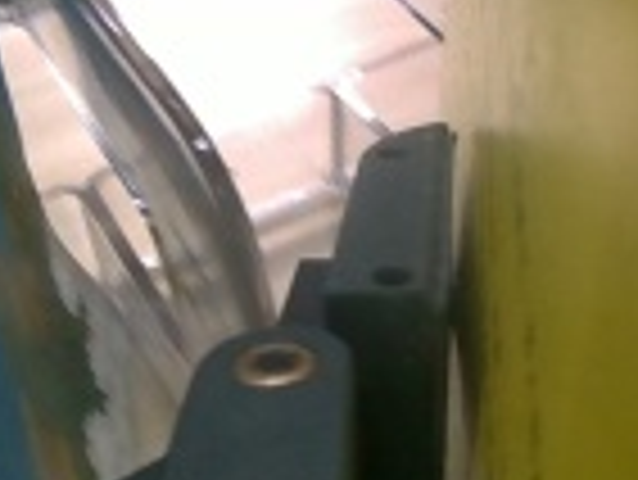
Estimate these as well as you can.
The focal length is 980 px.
> Estimate the camera's range to point 278,450. [inches] Roughly is fine. Leave out the unit.
3
> Which one is farther, camera-wise: point 29,233 or point 328,215?
point 328,215
> For this image, is point 273,423 less than 5.4 inches away from the camera? Answer yes or no.
Yes.
> how far between point 328,215 and point 242,432
[inches] Roughly is fine. Leave out the unit.
10
